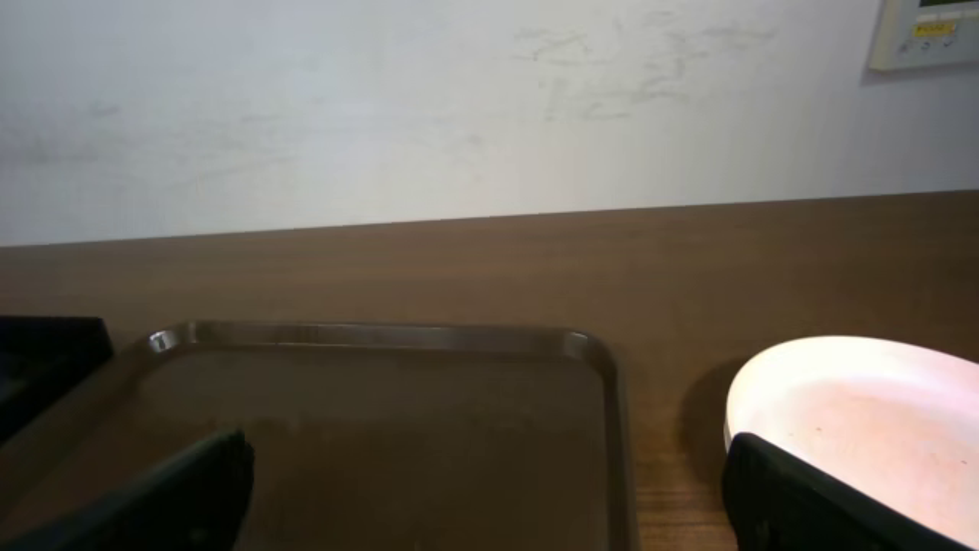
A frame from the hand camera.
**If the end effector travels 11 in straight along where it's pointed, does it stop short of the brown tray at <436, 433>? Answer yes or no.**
no

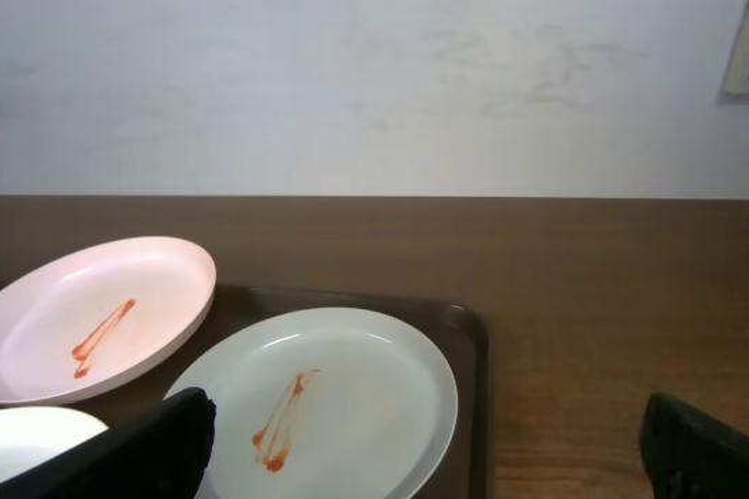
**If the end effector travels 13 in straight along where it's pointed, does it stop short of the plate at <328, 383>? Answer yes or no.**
no

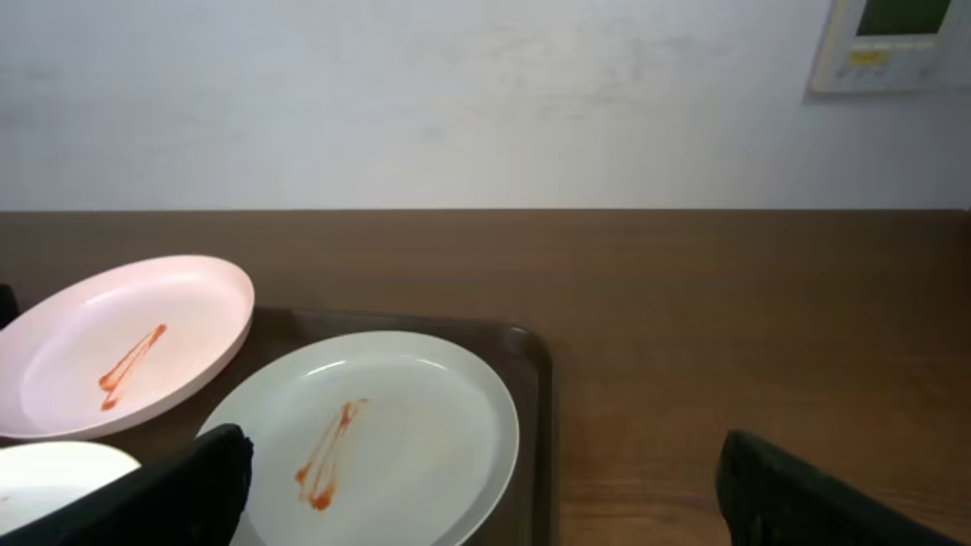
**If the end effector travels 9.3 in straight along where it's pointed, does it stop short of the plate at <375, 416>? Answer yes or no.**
no

